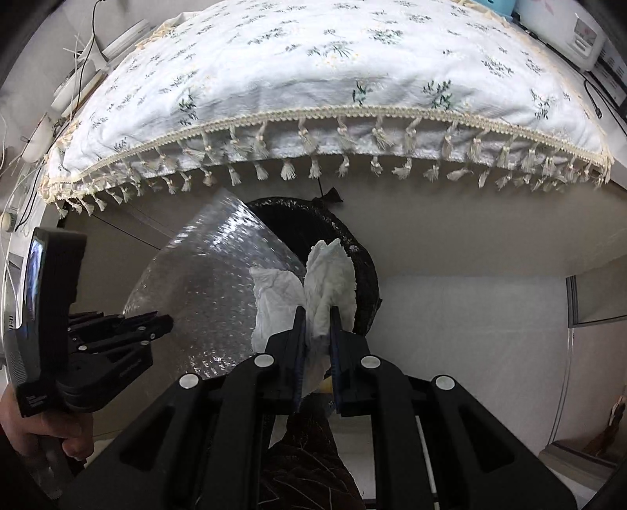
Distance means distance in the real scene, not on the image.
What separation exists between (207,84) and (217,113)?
0.101 ft

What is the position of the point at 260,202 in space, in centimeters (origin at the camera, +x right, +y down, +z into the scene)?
(-8.8, -8.0, 35.0)

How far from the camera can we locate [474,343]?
796 mm

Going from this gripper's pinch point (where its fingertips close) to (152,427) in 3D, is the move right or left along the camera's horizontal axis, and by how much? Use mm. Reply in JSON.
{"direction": "left", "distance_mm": 49}

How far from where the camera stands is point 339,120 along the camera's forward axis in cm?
16.6

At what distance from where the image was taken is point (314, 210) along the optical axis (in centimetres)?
33.4

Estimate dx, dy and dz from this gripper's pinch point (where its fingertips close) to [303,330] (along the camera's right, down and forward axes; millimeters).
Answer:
(-8, -4, -27)

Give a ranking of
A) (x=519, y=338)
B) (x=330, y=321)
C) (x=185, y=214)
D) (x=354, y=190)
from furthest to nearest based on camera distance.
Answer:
(x=519, y=338)
(x=185, y=214)
(x=354, y=190)
(x=330, y=321)

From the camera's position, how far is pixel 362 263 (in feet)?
1.007

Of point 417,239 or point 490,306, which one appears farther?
point 490,306

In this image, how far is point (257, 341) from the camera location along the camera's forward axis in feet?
0.404

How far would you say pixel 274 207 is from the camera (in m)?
0.352

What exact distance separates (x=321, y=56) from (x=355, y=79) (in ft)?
0.124

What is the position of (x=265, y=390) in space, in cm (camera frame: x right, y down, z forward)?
(-1.7, 4.3, 6.8)

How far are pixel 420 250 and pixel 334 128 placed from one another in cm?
43.7

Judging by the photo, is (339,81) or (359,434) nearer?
(339,81)

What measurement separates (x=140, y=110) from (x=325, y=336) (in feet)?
0.902

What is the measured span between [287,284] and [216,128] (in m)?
0.149

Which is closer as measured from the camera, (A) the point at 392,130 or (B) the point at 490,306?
(A) the point at 392,130

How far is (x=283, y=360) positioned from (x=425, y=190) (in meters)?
0.292

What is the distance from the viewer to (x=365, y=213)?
0.378 m

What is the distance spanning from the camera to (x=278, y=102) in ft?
0.505

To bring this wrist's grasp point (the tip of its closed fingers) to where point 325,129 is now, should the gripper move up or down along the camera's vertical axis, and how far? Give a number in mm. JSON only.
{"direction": "up", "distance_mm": 141}

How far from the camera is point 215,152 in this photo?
19.9 centimetres

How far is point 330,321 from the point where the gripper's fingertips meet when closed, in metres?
0.019

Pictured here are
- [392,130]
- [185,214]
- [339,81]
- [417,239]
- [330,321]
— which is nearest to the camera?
[330,321]

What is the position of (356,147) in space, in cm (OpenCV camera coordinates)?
(3.3, -9.5, 19.6)
